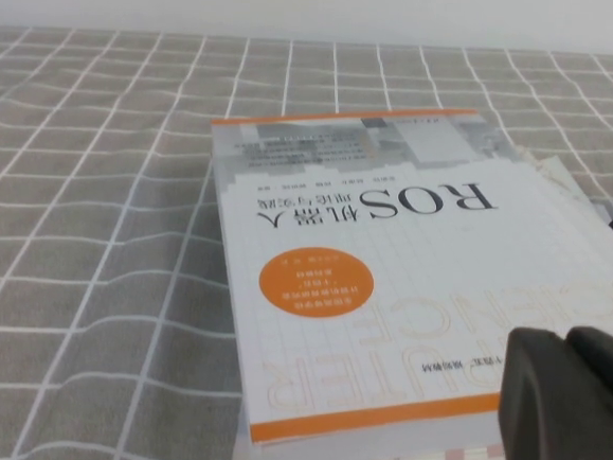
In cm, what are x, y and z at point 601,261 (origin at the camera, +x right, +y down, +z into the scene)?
(14.1, 1.5, 30.8)

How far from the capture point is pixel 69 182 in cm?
45.6

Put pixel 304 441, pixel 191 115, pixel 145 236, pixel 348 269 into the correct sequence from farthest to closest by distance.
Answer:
1. pixel 191 115
2. pixel 145 236
3. pixel 348 269
4. pixel 304 441

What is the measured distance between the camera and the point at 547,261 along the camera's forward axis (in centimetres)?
30.6

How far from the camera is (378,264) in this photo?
0.30 m

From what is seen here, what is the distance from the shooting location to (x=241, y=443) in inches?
10.88

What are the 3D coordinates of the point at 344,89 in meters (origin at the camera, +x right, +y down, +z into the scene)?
(0.036, -0.133, 0.609)

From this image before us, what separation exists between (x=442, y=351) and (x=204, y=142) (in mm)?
312

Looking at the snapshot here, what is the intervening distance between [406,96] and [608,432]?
541 millimetres

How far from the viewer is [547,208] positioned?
0.35m

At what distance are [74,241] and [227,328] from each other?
0.13 metres

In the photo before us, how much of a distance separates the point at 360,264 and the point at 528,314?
0.253ft

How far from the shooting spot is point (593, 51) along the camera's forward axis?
72.4 centimetres

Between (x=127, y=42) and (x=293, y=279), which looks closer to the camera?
(x=293, y=279)

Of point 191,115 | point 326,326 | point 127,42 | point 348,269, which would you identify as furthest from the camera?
point 127,42

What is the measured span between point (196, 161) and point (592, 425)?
425 mm

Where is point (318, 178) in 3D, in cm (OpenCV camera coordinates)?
(0.7, -2.9, 36.4)

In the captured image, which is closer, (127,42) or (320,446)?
(320,446)

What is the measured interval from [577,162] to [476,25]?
0.27 m

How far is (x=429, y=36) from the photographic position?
0.72 m

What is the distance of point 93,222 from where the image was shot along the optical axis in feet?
1.36

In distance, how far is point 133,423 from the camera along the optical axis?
28.2 cm

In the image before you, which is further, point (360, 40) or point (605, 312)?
point (360, 40)
